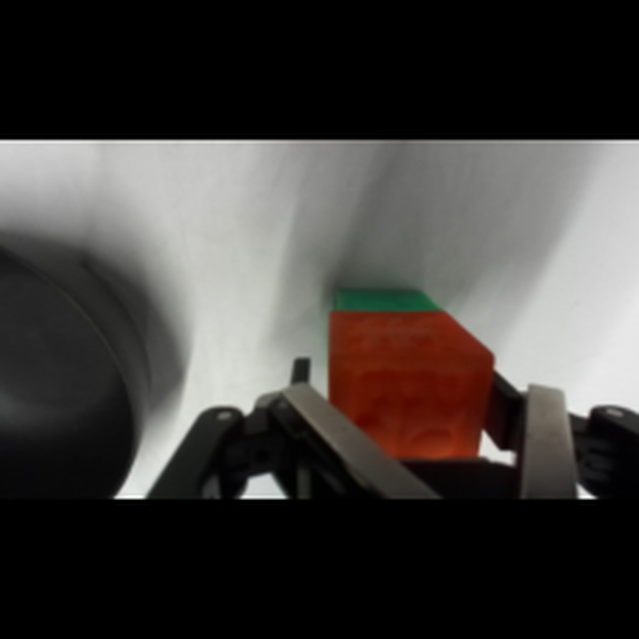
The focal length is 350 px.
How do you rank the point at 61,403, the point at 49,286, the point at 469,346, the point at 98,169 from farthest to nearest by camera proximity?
the point at 61,403 → the point at 49,286 → the point at 98,169 → the point at 469,346

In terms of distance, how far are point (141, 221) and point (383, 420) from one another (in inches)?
6.82

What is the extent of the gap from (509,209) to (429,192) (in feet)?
0.157

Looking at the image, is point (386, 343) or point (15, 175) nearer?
point (386, 343)

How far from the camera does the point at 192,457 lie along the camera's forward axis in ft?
0.284

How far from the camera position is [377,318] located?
0.488 feet

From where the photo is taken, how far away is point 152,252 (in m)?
0.203

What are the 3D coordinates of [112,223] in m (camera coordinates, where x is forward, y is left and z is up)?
(0.197, 0.119, 0.057)

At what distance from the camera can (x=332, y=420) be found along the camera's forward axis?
0.094 m

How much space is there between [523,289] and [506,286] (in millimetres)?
11

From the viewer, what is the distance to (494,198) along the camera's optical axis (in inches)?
7.69

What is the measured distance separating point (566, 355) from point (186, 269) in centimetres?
24.9

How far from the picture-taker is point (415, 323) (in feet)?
0.468

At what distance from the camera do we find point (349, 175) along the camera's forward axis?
0.190 metres

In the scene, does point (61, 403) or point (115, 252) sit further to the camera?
point (61, 403)

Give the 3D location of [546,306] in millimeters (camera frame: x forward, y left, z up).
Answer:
(217, -142, 11)

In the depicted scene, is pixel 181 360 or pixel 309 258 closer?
pixel 309 258

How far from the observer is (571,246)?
0.205m

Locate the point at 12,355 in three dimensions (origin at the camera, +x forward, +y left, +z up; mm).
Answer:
(222, 199, -20)

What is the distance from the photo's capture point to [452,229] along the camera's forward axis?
0.659 feet

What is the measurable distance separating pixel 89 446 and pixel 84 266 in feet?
0.386

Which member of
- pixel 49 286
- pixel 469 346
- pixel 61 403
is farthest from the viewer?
pixel 61 403

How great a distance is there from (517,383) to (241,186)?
0.217 m
